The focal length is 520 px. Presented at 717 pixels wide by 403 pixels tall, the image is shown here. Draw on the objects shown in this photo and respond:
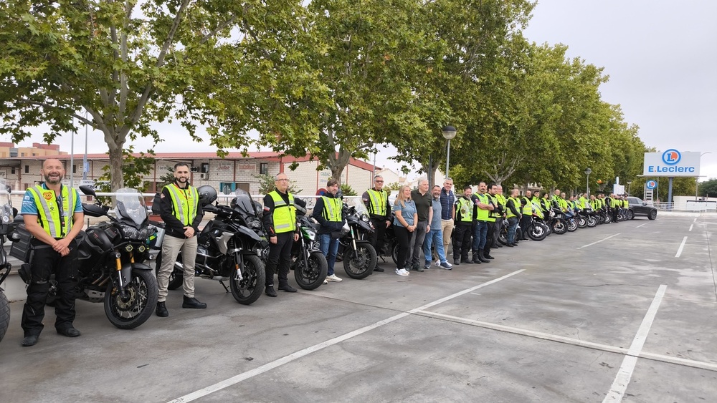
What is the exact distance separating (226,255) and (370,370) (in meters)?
3.24

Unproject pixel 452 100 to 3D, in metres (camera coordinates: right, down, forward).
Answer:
(4.15, -4.48, 22.86)

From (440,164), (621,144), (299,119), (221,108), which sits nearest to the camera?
(221,108)

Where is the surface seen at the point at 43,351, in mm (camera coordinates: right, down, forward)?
(-2885, 1378, 4723)

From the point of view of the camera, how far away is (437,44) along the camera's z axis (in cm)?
2066

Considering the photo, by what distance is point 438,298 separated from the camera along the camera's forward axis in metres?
7.33

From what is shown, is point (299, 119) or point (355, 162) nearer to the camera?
point (299, 119)

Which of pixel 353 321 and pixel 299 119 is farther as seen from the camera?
pixel 299 119

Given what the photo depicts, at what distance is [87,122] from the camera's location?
14.4 meters

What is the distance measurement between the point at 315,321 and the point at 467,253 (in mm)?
6198

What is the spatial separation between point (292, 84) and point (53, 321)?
10.6 m

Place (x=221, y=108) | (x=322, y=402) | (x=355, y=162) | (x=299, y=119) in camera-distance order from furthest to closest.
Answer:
(x=355, y=162) → (x=299, y=119) → (x=221, y=108) → (x=322, y=402)

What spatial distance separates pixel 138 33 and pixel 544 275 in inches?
427

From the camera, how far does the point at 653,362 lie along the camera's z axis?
466 centimetres

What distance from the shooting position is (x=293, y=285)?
8141 millimetres

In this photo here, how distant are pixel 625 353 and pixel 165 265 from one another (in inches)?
198

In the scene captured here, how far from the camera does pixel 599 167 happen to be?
151 feet

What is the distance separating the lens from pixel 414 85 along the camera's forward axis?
21.5m

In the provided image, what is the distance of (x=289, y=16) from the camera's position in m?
15.1

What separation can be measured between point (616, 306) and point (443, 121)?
1444 cm

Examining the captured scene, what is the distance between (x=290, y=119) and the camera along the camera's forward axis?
15867mm

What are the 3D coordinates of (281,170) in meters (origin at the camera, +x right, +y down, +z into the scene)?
(-5.21, -2.08, 34.88)

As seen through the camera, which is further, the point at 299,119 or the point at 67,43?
the point at 299,119
